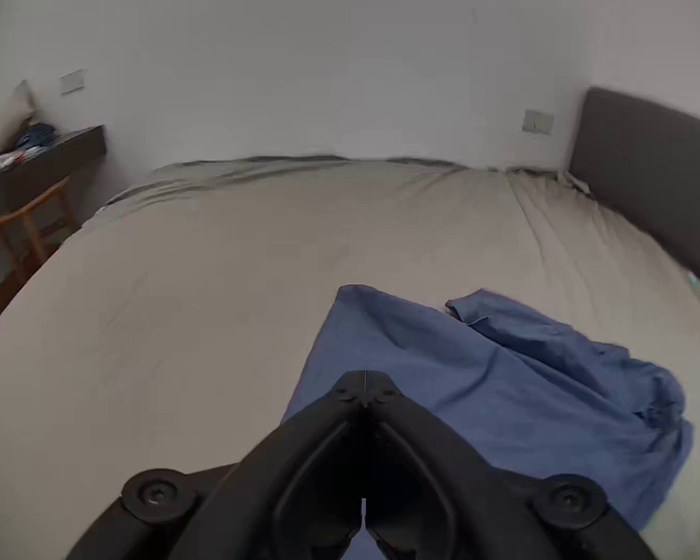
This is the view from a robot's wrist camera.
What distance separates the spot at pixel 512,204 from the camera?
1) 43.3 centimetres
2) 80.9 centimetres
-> 2)
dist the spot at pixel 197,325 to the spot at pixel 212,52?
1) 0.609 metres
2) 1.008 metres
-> 2)
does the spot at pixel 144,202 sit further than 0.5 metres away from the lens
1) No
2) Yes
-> 2)
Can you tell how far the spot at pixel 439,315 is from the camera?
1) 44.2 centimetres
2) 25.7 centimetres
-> 1)
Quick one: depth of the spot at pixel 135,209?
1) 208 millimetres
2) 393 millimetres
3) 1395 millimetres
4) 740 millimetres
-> 4)
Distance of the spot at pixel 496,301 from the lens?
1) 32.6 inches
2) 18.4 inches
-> 2)
